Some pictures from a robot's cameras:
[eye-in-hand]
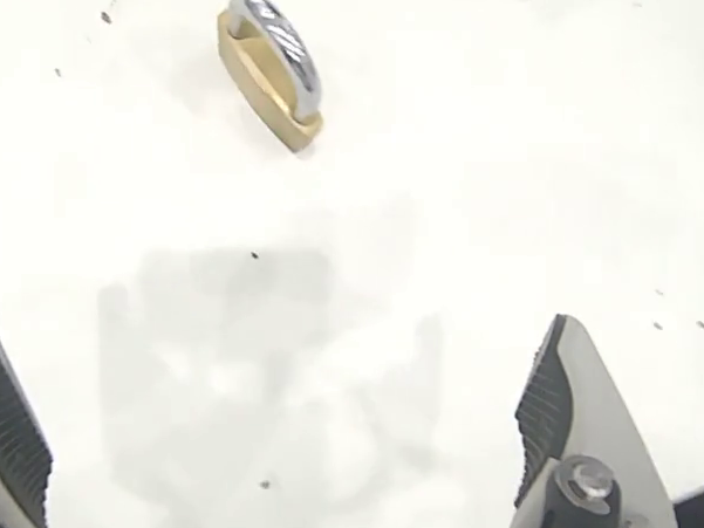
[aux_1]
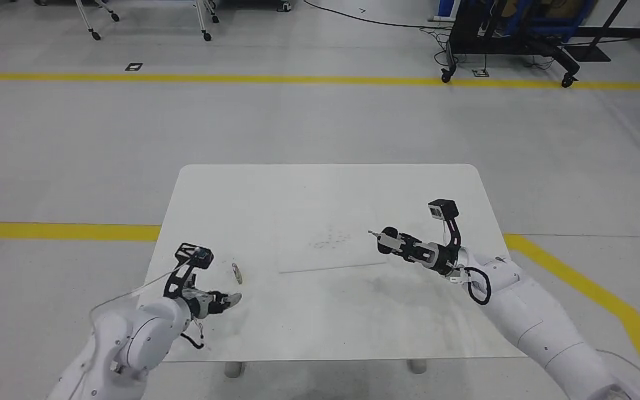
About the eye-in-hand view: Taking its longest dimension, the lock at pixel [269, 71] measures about fifty millimetres.
